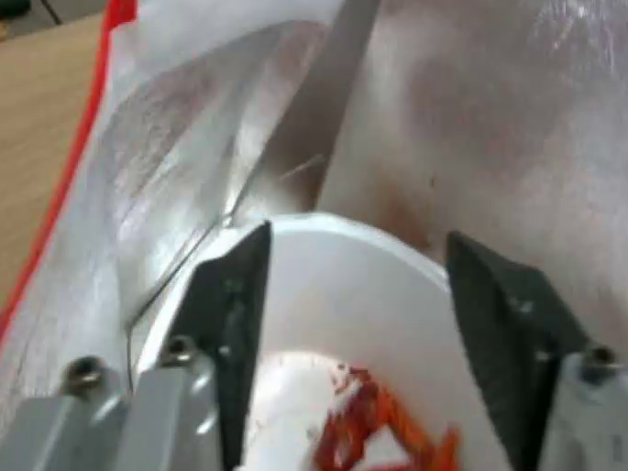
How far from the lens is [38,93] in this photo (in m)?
0.474

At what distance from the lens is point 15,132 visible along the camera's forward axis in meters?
0.445

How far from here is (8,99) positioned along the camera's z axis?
46.3 cm

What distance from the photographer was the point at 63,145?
17.72 inches

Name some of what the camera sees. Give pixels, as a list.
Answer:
- white round bowl (342,301)

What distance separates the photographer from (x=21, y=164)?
0.428m
